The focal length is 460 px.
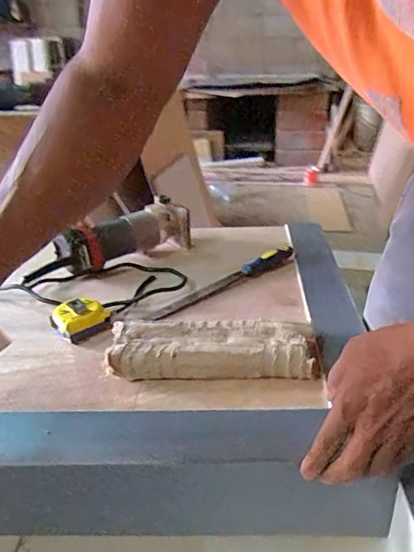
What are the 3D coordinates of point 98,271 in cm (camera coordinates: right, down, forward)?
(-18.2, -0.6, 78.7)

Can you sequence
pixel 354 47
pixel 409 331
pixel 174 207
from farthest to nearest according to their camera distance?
pixel 174 207, pixel 409 331, pixel 354 47

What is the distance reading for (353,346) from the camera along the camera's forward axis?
401 millimetres

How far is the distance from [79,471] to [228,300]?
13.12 inches

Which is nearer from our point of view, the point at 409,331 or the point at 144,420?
the point at 409,331

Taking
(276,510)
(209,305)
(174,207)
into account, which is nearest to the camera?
(276,510)

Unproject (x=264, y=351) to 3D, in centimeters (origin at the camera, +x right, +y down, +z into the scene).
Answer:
(6.5, 8.6, 51.5)

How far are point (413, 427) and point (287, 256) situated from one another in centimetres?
45.9

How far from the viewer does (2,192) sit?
0.420m

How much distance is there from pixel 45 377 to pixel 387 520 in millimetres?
399

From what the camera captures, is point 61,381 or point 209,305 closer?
point 61,381

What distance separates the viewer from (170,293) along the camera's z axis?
2.333 ft

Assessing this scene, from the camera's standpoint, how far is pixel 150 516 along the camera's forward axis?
45.7 centimetres

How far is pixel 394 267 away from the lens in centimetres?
53.2

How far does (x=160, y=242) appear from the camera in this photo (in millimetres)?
844

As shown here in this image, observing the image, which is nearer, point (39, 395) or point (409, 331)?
point (409, 331)

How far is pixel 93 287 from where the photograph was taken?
76.4 cm

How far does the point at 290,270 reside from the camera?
775 millimetres

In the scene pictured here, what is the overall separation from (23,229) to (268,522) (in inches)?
14.75

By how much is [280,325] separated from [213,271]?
343 millimetres

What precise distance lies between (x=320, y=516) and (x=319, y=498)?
16mm

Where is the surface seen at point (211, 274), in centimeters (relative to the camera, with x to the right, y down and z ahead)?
(0.9, -0.1, 87.9)

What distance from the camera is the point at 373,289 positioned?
1.907ft
